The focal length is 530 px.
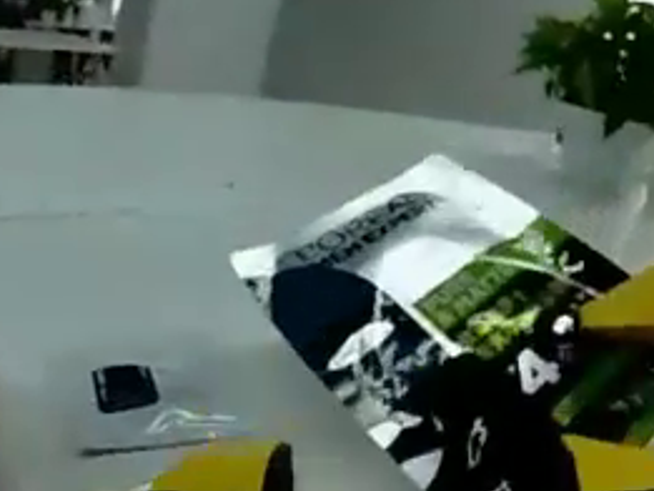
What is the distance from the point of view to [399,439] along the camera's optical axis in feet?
0.498

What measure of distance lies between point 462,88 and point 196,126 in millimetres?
2290

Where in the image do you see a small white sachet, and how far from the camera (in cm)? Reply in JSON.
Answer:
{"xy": [139, 399], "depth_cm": 17.6}

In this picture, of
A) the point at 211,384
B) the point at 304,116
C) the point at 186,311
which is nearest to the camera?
the point at 211,384

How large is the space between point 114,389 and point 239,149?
0.426 metres

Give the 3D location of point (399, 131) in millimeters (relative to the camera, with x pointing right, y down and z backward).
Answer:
(130, -206, -944)

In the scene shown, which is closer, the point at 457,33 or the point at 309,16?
the point at 457,33

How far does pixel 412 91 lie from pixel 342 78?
0.605m

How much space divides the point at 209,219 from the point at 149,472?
230 millimetres

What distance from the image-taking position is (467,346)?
160 mm

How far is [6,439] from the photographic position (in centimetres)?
14.0

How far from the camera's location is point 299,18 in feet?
11.767

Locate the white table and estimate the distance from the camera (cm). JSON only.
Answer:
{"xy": [159, 171], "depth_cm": 43.8}

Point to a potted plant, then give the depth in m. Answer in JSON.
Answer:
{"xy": [622, 63], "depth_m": 0.714}

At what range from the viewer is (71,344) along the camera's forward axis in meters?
0.196

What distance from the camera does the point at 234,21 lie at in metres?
2.592

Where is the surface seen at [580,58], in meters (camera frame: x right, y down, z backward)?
(0.406, -0.303, -0.756)

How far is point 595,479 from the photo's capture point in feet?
0.277

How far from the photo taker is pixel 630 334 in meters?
0.150

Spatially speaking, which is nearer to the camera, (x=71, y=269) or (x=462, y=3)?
(x=71, y=269)
